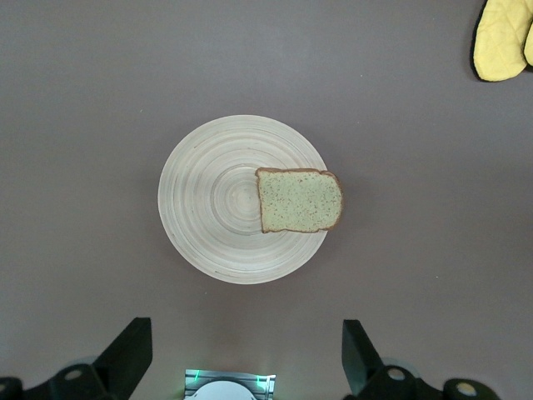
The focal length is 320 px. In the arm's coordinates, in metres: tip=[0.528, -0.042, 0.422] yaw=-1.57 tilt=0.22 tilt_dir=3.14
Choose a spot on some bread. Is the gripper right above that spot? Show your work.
Bread: at (301, 200)
Spot straight below the gripper: (262, 166)
Gap right in the picture: about 0.064 m
Gap up in the picture: about -0.052 m
Picture right, in the arm's axes = (cos(yaw), sin(yaw)) = (cos(-1.57), sin(-1.57)) = (0.001, -1.000)
Picture up, in the arm's axes = (-sin(yaw), cos(yaw)) = (1.000, 0.001)
Move = gap right * picture right + gap up * picture up = 0.064 * (0.001, -1.000) + (-0.052) * (1.000, 0.001) = (-0.052, -0.064) m
New position = tip + move = (0.528, -0.042) + (-0.052, -0.064) = (0.476, -0.106) m
Distance to move = sqrt((-0.052)^2 + (-0.064)^2) = 0.082 m
Lined up (within 0.02 m)? 0.082 >= 0.02, so no
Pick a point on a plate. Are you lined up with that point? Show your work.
Plate: at (208, 197)
Spot straight below the gripper: (262, 166)
Gap right in the picture: about -0.097 m
Gap up in the picture: about -0.054 m
Picture right, in the arm's axes = (cos(yaw), sin(yaw)) = (cos(-1.57), sin(-1.57)) = (0.001, -1.000)
Picture up, in the arm's axes = (-sin(yaw), cos(yaw)) = (1.000, 0.001)
Move = gap right * picture right + gap up * picture up = -0.097 * (0.001, -1.000) + (-0.054) * (1.000, 0.001) = (-0.054, 0.097) m
New position = tip + move = (0.528, -0.042) + (-0.054, 0.097) = (0.474, 0.055) m
Distance to move = sqrt((-0.054)^2 + 0.097^2) = 0.111 m
Lined up (within 0.02 m)? 0.111 >= 0.02, so no
